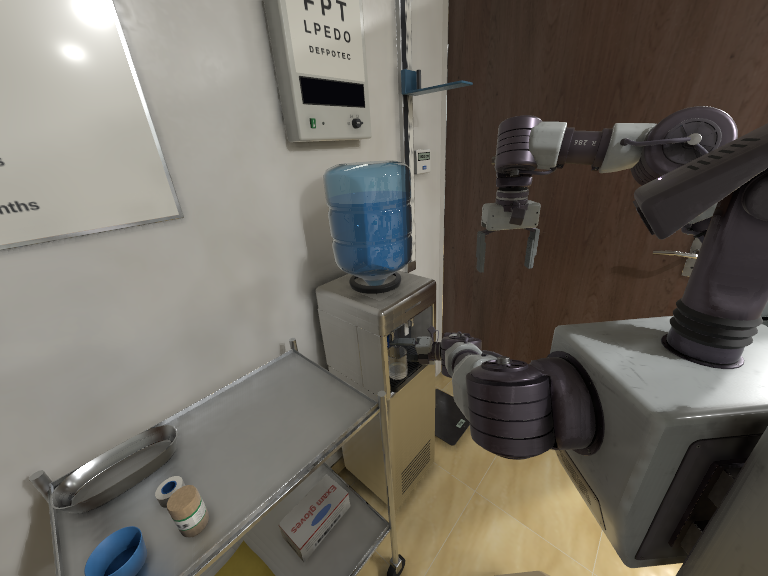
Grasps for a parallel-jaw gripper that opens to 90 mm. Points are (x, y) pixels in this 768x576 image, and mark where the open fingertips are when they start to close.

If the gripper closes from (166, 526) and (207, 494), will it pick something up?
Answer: Yes

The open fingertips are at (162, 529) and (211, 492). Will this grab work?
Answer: Yes

